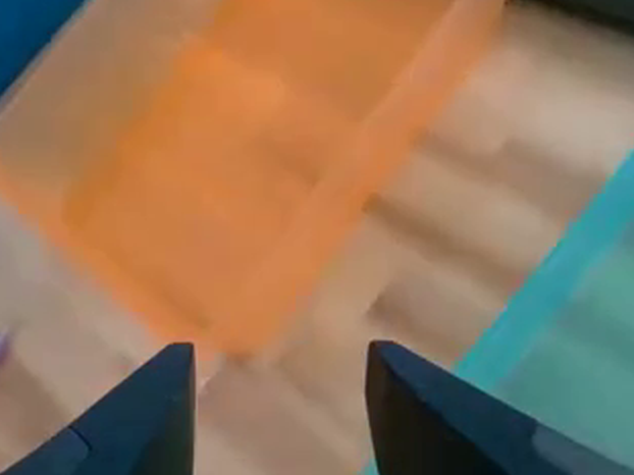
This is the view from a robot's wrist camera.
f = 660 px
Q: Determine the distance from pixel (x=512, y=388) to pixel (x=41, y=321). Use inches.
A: 10.2
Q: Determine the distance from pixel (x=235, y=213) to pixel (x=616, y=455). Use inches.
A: 8.4
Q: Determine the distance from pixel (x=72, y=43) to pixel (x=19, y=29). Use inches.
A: 4.2
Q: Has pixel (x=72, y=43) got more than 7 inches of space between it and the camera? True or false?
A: True
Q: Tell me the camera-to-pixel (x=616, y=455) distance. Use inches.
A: 11.1
